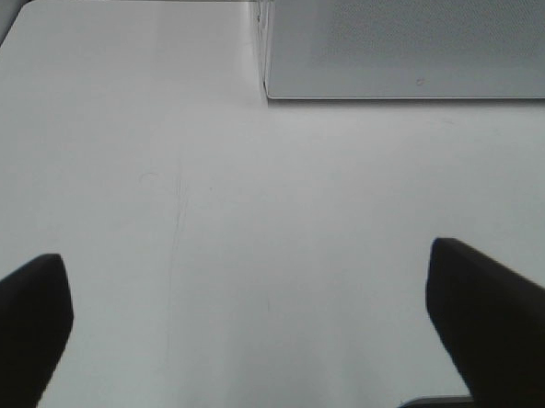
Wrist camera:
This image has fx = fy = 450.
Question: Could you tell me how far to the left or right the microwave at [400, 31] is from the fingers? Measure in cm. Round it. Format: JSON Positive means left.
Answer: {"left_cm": -16}

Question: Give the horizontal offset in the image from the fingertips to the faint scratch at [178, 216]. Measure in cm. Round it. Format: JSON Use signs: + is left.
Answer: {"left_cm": 7}

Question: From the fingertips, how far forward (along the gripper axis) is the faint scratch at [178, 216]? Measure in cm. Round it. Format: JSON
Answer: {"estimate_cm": 29}

